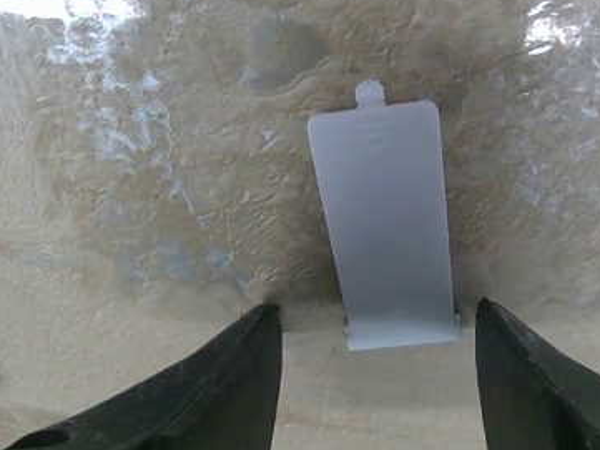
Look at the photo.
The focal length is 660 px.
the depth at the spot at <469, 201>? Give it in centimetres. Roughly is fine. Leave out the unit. 13
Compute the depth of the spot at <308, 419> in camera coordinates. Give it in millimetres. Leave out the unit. 174
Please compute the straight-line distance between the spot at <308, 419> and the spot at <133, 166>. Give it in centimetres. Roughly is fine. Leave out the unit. 8
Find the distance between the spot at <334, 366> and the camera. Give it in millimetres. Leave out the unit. 161
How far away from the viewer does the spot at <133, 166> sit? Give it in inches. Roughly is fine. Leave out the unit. 5
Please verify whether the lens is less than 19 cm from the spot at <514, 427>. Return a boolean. True
